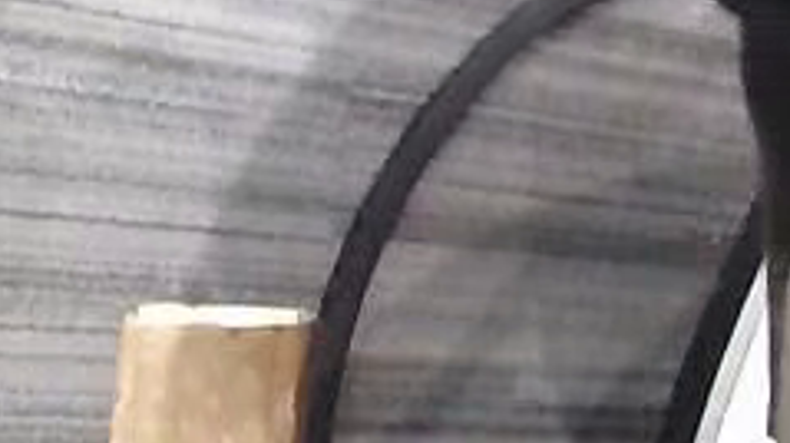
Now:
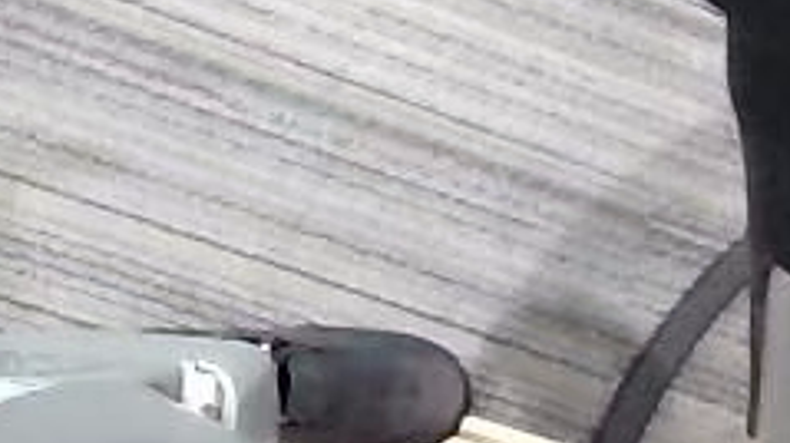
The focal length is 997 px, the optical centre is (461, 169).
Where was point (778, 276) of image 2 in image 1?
on the gripper
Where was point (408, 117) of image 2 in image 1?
[86, 26]
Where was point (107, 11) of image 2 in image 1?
out of view
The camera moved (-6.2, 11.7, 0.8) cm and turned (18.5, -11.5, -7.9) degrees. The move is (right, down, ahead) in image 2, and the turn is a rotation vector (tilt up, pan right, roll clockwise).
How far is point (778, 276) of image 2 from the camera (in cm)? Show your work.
Same point in image 1: it moves with the camera, so can't triangulate
Depth ≈ 6.9 cm
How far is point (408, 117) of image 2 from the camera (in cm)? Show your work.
Same point in image 1: (86, 26)
Lens distortion: small
With the camera's turn undone = (86, 26) rotated by (-18.5, 11.5, 7.9) degrees = (302, 315)
Disparity in y = 315 - 117 = 198 px
Pixels from centre = 315 - 169 = 146 px
Depth = (focal length × move down - pixels from centre × move ahead) / disparity = (997 × 11.7 - 146 × 0.8) / 198 = (11664.9 - 116.8) / 198 = 11548.1 / 198 = 58.3 cm
